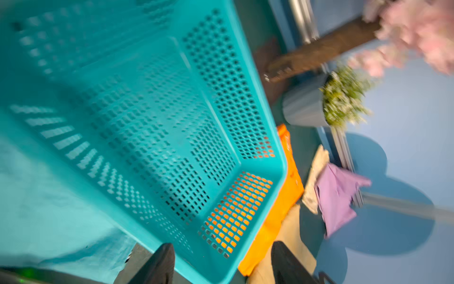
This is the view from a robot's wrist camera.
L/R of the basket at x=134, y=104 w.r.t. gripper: Left.
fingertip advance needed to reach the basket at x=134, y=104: 0.176 metres.
